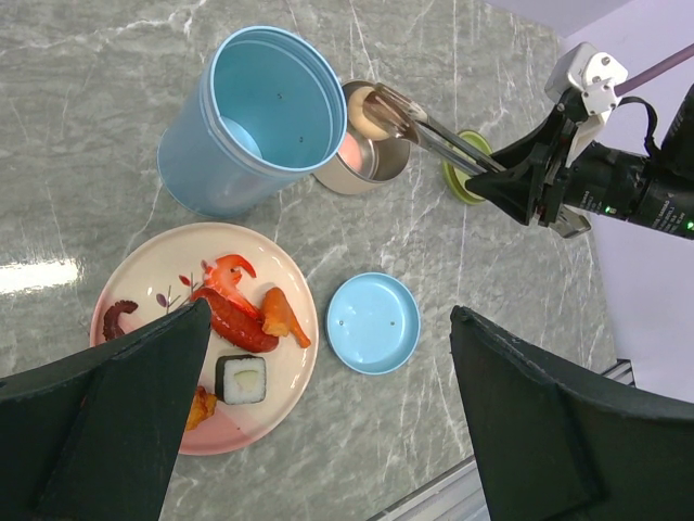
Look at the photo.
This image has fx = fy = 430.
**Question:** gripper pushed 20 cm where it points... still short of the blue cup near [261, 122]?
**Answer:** Yes

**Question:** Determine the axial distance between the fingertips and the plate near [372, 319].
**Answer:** 18.4 cm

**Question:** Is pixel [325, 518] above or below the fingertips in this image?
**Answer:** Below

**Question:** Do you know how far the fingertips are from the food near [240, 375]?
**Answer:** 26.0 cm

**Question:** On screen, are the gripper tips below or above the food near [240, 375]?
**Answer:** Above

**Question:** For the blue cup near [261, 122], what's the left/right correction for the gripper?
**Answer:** 7.9 cm left

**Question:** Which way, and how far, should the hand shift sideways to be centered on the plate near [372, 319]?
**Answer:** 3.5 cm right

